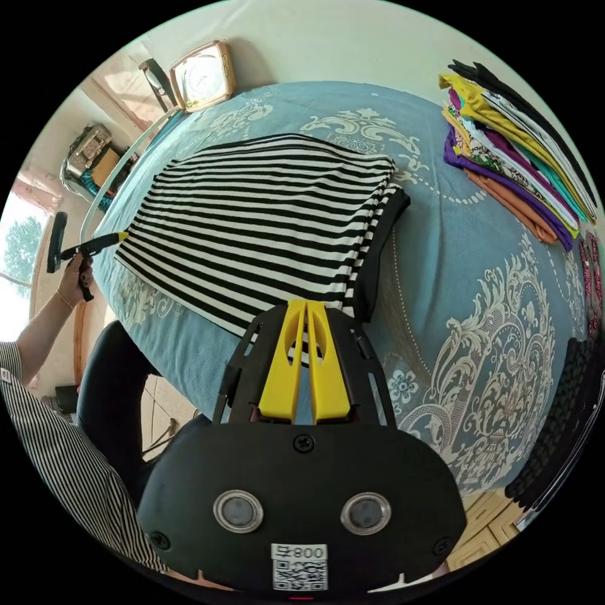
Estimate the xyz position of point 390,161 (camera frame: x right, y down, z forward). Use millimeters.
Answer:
(154, -261, 230)

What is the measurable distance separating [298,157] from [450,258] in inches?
12.74

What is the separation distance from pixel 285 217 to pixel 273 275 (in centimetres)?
10.0

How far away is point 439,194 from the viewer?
0.226m

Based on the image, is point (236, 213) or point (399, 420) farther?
point (236, 213)

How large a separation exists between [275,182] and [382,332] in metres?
0.310

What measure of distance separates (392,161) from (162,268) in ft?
1.629

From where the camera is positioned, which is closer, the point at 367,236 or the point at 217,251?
the point at 367,236

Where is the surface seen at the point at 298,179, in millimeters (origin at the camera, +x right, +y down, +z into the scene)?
(-12, -227, 267)

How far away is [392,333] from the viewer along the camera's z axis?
21.1 centimetres

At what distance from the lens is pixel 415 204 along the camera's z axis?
0.231m

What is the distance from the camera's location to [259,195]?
0.277 metres

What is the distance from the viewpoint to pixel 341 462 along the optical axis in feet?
0.129

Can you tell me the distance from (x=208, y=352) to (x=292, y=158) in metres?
0.383

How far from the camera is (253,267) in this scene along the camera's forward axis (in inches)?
9.80

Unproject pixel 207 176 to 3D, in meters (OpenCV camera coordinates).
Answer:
(-0.233, -0.311, 0.315)

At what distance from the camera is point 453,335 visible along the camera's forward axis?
194 mm

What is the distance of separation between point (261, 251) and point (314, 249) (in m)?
0.079

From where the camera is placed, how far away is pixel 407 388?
0.195 meters

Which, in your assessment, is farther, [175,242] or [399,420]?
[175,242]

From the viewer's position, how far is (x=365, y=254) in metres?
0.215
